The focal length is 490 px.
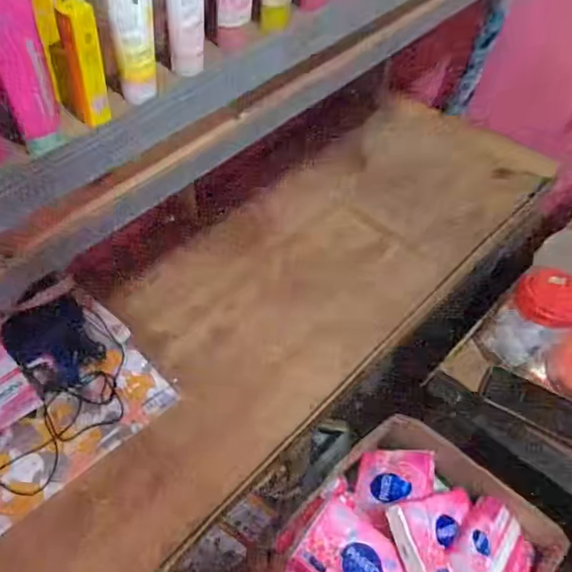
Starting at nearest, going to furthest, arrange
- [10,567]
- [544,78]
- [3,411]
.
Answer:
[3,411] < [10,567] < [544,78]

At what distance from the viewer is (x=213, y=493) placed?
0.73 m

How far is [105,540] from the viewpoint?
0.64m

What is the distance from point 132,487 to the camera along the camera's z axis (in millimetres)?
675

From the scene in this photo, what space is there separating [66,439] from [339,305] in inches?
21.27

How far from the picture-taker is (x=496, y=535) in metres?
0.70

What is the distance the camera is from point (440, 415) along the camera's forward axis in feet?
2.78

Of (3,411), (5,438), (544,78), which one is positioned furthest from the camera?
(544,78)

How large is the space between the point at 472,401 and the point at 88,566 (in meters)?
0.66

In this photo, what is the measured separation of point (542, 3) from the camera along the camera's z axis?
119.4cm

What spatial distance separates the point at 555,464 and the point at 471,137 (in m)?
0.73

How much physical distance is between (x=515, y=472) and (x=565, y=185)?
0.71 m

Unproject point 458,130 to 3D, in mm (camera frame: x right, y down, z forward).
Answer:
(359, -321, 1227)

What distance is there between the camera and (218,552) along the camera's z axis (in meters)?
0.97

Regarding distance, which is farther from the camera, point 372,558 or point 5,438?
point 5,438

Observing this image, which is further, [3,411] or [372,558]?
[372,558]

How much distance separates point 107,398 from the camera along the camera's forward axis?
0.76m

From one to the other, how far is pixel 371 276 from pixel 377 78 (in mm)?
509

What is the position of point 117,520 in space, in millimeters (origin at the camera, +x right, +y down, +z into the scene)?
(-248, 347, 652)

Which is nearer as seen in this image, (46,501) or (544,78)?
(46,501)

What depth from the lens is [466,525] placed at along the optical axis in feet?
2.27

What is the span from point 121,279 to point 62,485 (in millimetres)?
385

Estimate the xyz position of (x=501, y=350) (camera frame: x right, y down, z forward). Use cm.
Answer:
(32.7, 11.0, 82.6)
